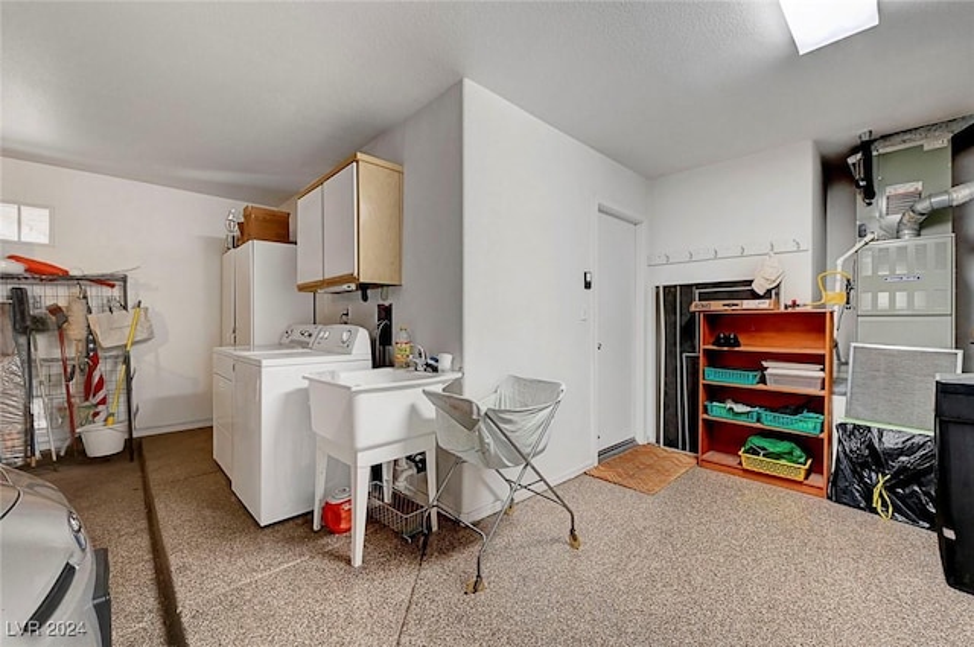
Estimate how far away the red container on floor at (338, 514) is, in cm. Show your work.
Endpoints: (337, 489), (337, 534)
True size: about 24.3 cm
Apparent size = 534 - 489 = 45 px
Focal length: about 410 px
Depth = focal length * true size / apparent size = 410 * 24.3 / 45 = 221.4 cm
